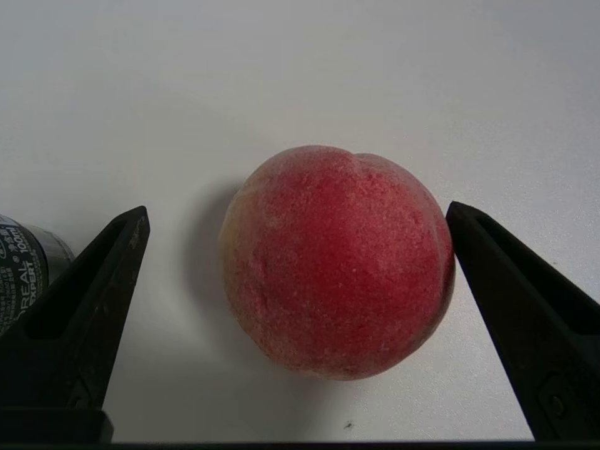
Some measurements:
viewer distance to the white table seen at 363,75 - 0.192 meters
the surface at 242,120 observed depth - 0.184 meters
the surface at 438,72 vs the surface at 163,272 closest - the surface at 163,272
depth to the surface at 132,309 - 0.165 meters
